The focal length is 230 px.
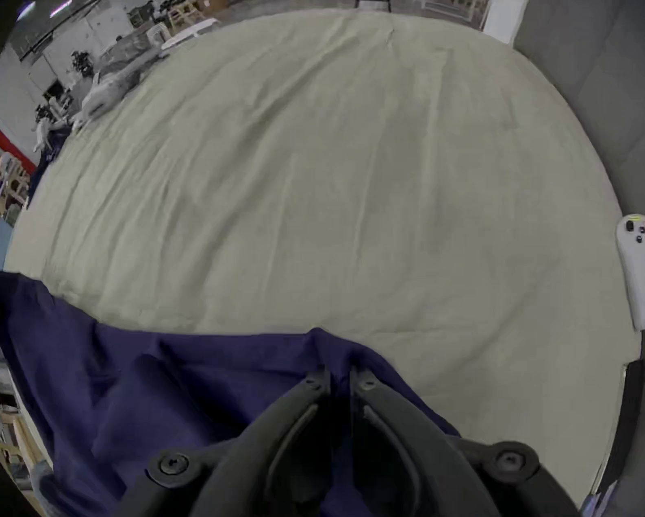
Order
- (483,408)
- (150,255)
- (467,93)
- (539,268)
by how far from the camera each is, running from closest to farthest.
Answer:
(483,408), (539,268), (150,255), (467,93)

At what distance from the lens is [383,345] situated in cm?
11.1

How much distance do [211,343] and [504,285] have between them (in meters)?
0.18

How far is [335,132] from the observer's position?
160 mm

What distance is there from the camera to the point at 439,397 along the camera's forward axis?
3.82 inches

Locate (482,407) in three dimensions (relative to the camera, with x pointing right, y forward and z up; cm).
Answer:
(8.9, 9.0, -8.4)

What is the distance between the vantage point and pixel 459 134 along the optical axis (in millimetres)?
152

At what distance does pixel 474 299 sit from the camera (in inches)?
4.39

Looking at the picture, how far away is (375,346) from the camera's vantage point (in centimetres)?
11.1

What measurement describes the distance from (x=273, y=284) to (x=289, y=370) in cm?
4.7

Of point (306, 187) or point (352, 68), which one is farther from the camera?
point (352, 68)

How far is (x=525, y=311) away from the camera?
104 mm

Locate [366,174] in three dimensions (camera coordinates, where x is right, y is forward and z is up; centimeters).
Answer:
(2.8, 14.4, 5.5)

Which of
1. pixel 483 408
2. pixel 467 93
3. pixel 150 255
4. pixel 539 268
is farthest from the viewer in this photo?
pixel 467 93

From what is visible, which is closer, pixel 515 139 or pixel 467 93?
pixel 515 139

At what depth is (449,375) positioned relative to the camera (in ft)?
0.33

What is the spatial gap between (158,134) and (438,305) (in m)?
0.31

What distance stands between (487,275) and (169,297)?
0.663 feet

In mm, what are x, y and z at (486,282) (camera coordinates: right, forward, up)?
(97, 113, -14)

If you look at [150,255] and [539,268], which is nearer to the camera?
[539,268]

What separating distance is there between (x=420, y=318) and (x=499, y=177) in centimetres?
12.9

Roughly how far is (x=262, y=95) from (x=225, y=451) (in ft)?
0.86

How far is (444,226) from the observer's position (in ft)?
0.42
